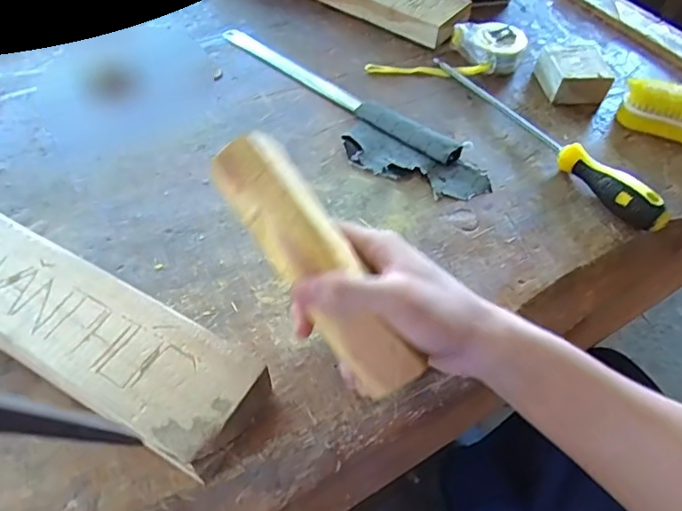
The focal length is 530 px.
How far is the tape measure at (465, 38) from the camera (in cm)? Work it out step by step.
Edge pixels: (365, 65), (521, 57)
Actual size ~ 17.0 cm
Apparent size = sqrt((521 - 365)**2 + (65 - 57)**2) = 156 px
Depth = focal length * actual size / apparent size = 530 * 17.0 / 156 = 57.8 cm
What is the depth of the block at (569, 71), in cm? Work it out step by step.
Edge pixels: (533, 74), (613, 74)
Actual size ~ 8.6 cm
Apparent size = 613 - 533 = 80 px
Depth = focal length * actual size / apparent size = 530 * 8.6 / 80 = 57.0 cm
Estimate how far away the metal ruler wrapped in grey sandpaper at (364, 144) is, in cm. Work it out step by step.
Edge pixels: (223, 37), (461, 153)
Actual size ~ 26.1 cm
Apparent size = sqrt((461 - 223)**2 + (153 - 37)**2) = 265 px
Depth = focal length * actual size / apparent size = 530 * 26.1 / 265 = 52.2 cm
